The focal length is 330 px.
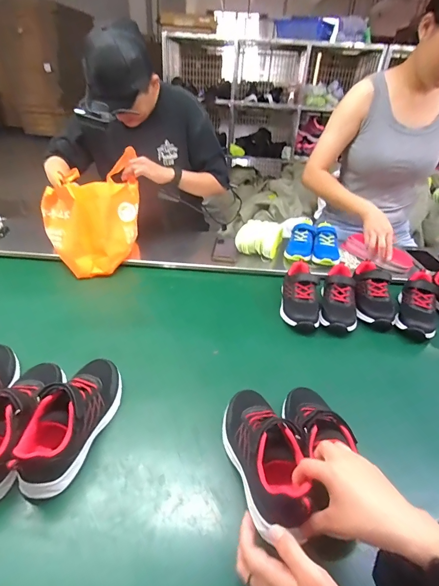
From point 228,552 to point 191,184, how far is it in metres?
0.891

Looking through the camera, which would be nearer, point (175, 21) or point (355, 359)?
point (355, 359)

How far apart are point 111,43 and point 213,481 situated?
909 mm

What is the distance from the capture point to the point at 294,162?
2465 millimetres

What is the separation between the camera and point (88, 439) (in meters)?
0.484

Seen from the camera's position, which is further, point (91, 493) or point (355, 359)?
point (355, 359)

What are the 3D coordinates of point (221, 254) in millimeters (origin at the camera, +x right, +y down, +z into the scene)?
(7, -113, 975)

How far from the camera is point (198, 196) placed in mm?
1049

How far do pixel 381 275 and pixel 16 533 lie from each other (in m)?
0.824

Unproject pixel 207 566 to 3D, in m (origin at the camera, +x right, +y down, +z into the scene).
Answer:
(-0.014, 0.315, 0.381)

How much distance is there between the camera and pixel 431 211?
5.816ft

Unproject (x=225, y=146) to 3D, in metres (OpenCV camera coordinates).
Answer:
(0.050, -1.208, 2.712)

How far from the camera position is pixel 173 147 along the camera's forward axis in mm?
1010

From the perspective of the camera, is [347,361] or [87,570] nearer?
[87,570]

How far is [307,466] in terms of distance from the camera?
39.0cm

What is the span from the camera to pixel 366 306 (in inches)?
30.24

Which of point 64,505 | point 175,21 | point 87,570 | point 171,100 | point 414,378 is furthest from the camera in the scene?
point 175,21

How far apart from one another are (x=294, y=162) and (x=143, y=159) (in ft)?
5.951

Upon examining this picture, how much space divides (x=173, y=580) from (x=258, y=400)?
24.9 cm

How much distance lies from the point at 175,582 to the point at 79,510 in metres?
0.148

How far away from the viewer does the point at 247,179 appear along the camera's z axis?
2.814m

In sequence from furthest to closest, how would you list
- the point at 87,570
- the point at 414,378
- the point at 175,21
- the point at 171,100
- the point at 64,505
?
the point at 175,21
the point at 171,100
the point at 414,378
the point at 64,505
the point at 87,570

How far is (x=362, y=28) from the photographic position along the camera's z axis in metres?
2.192
